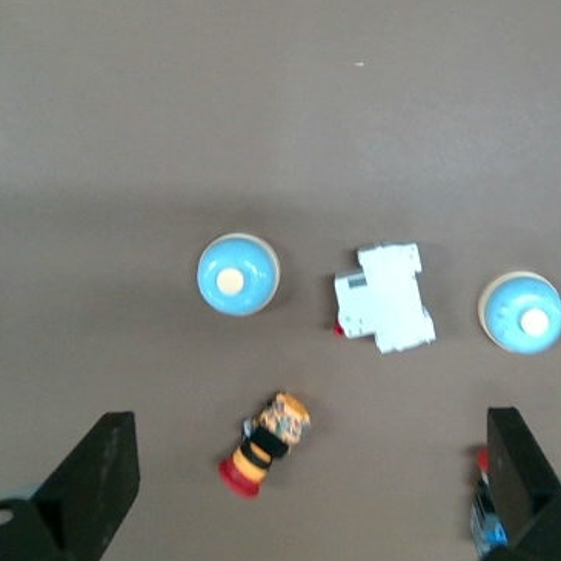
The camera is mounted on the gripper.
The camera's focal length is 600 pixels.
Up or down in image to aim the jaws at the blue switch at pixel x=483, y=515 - down
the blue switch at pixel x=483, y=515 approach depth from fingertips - 26.9cm
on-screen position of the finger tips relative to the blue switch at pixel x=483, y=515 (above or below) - above
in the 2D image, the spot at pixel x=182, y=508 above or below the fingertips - below
